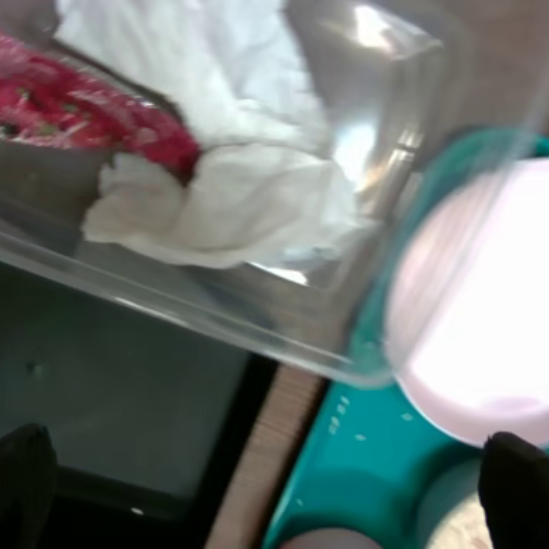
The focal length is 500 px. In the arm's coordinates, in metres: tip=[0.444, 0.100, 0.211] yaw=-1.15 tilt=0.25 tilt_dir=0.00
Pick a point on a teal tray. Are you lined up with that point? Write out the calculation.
Teal tray: at (375, 455)
Going straight down, the gripper lands at: (234, 263)
Offset right in the picture ≈ 0.095 m
Offset up in the picture ≈ -0.139 m
Picture right, in the arm's axes = (cos(yaw), sin(yaw)) = (cos(-1.15), sin(-1.15)) = (0.408, -0.913)
Picture up, in the arm's axes = (-sin(yaw), cos(yaw)) = (0.913, 0.408)
Move = offset right × picture right + offset up × picture up = 0.095 × (0.408, -0.913) + (-0.139) × (0.913, 0.408) = (-0.088, -0.143) m
Goal = tip + move = (0.444, 0.100) + (-0.088, -0.143) = (0.356, -0.043) m
Length of the move = √((-0.088)² + (-0.143)²) = 0.168 m
Lined up (within 0.02 m)? 0.168 ≥ 0.02, so no
